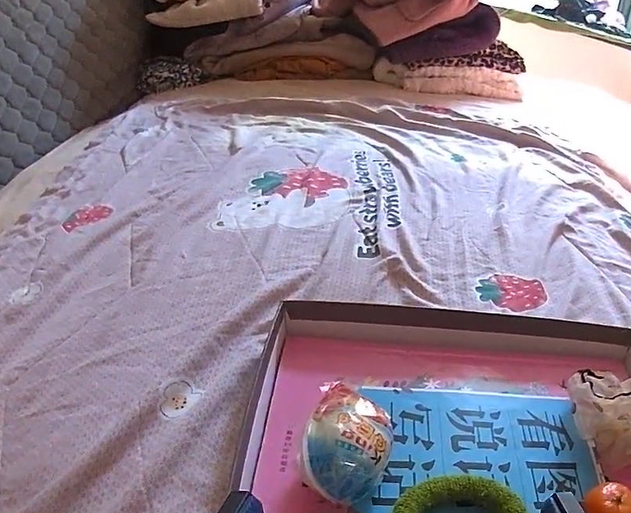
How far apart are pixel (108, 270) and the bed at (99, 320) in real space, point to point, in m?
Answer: 0.078 m.
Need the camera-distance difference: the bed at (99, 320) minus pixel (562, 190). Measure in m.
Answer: -0.218 m.
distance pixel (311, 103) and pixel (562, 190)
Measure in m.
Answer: 0.459 m.
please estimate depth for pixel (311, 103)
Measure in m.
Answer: 0.855 m.
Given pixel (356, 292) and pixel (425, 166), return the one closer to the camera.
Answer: Pixel (356, 292).
